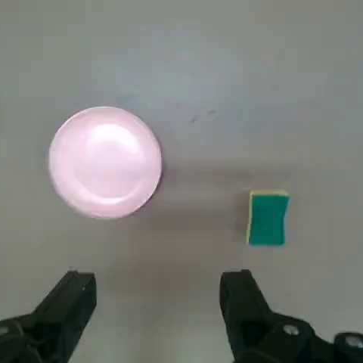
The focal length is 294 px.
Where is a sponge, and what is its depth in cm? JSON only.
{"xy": [268, 221], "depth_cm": 54.2}
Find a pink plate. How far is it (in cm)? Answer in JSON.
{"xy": [105, 163], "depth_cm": 53.8}
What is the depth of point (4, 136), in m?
0.53
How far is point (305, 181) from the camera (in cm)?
55.3
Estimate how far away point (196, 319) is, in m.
0.61
